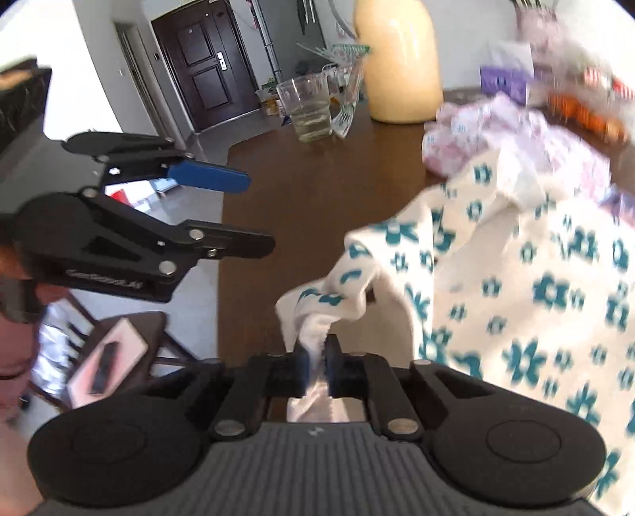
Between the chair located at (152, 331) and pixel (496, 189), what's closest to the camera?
pixel (496, 189)

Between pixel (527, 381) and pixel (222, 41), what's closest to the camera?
pixel (527, 381)

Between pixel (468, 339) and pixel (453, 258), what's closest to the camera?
pixel (468, 339)

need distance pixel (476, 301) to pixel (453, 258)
39 millimeters

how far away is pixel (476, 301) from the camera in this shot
174 millimeters

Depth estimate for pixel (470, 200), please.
179 millimeters

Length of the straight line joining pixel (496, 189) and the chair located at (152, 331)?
749 millimeters

